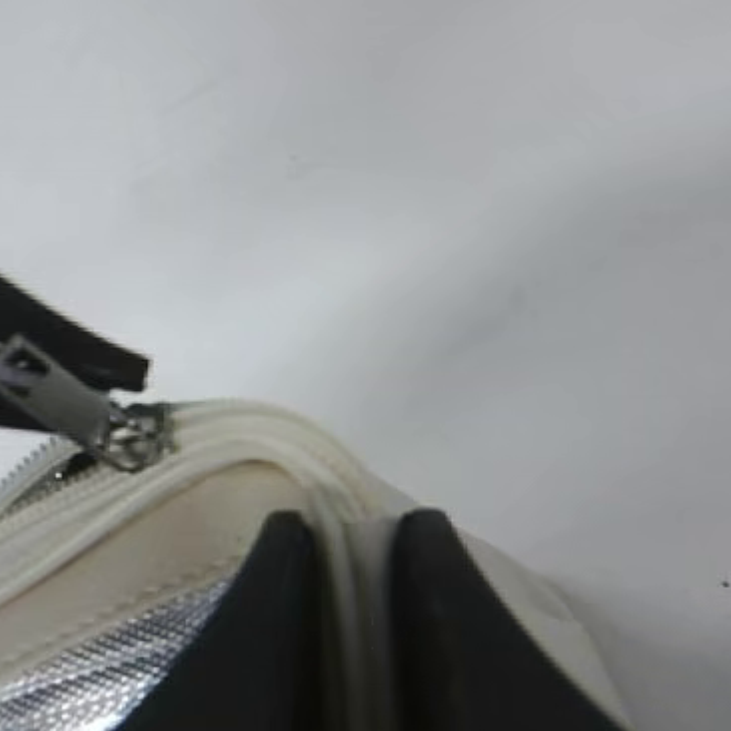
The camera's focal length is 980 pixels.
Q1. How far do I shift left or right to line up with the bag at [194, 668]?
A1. Left 0.6 inches.

